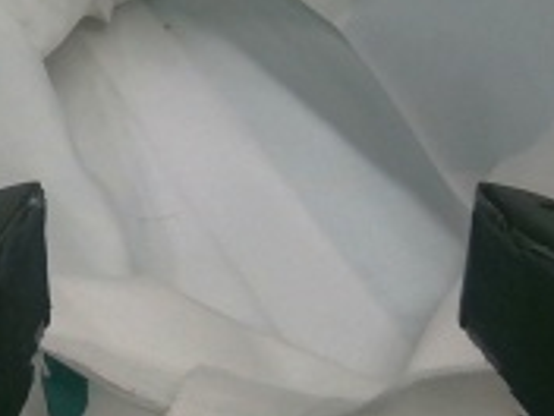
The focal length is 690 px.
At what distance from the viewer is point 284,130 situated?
279 millimetres

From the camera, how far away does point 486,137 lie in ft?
0.815

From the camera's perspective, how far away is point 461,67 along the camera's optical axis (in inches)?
9.89

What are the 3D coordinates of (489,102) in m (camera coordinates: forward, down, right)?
(0.246, -0.037, 0.072)

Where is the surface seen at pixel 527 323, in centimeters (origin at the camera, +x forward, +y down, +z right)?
(9.1, 1.4, 3.1)

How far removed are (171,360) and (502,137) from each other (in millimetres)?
144

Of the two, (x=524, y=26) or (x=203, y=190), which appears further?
(x=203, y=190)

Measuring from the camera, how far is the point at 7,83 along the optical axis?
23.3 cm

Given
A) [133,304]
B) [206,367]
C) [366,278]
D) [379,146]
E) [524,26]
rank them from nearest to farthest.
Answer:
[206,367] → [133,304] → [524,26] → [366,278] → [379,146]

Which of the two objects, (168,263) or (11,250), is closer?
(11,250)

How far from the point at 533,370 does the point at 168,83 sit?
8.99 inches

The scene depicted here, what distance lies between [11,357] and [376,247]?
18.2 cm

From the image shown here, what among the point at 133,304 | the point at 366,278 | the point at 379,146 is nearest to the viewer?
the point at 133,304

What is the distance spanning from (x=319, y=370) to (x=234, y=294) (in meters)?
0.075

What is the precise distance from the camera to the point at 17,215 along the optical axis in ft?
0.286

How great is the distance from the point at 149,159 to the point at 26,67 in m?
0.059

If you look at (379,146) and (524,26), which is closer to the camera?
(524,26)

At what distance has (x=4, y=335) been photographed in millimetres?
79

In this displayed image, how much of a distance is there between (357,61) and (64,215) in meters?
0.145

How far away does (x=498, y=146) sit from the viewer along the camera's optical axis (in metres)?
0.246

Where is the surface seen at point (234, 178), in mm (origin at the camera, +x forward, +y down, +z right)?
(266, -12, -17)

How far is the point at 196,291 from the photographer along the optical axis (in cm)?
23.8

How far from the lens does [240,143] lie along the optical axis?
0.275 m
